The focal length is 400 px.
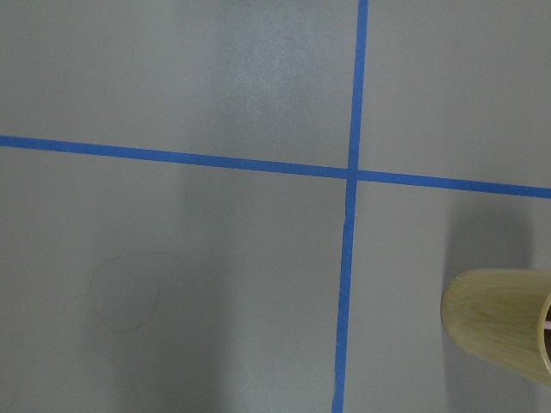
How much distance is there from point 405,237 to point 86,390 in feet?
1.042

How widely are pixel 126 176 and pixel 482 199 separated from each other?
34.1 cm

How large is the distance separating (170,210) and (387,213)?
205mm

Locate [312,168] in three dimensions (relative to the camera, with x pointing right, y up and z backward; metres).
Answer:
(0.035, 0.036, -0.382)

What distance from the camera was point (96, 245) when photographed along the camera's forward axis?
1.188 ft

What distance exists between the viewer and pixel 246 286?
1.197 ft

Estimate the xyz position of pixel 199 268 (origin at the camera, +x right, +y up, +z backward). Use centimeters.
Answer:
(-7.1, -5.8, -36.5)

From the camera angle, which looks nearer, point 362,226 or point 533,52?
point 362,226

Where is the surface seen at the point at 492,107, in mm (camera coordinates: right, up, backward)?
(218, 98, -400)

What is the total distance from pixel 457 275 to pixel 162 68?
1.133 ft

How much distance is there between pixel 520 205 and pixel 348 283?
0.615ft

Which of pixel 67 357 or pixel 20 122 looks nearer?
pixel 67 357

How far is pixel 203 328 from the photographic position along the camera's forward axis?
1.175 feet

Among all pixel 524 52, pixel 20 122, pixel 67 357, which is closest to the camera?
pixel 67 357

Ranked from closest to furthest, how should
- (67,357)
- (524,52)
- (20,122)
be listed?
1. (67,357)
2. (20,122)
3. (524,52)

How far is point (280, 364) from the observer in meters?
0.358

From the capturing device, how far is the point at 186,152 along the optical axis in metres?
0.377

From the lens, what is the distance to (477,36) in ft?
1.344

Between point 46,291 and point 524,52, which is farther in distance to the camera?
point 524,52

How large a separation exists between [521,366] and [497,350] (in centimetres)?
2.3

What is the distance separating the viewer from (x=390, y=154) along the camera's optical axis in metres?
0.388

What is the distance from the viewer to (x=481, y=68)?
0.405m

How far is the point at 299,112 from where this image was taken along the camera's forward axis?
389mm
